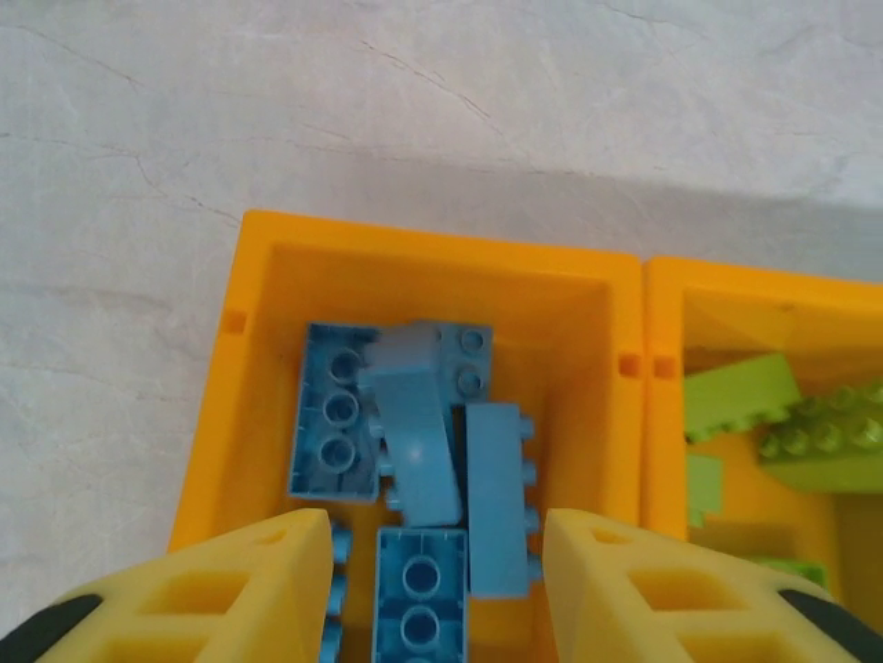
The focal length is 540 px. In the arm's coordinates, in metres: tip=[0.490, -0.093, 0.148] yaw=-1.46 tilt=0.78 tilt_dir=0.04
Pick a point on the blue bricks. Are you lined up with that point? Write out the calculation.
Blue bricks: pixel (338, 412)
Going straight down, the gripper lands at: (416, 526)
Gap right in the picture ≈ -0.028 m
Gap up in the picture ≈ 0.039 m
Picture right, in the arm's axes = (cos(yaw), sin(yaw)) = (cos(-1.46), sin(-1.46)) = (0.111, -0.994)
Picture up, in the arm's axes = (-sin(yaw), cos(yaw)) = (0.994, 0.111)
Move = gap right · picture right + gap up · picture up = -0.028 · (0.111, -0.994) + 0.039 · (0.994, 0.111) = (0.036, 0.032) m
Target = tip + move = (0.490, -0.093) + (0.036, 0.032) = (0.526, -0.061) m
Distance to move = √(0.036² + 0.032²) = 0.048 m
Lined up (within 0.02 m)? 0.048 ≥ 0.02, so no
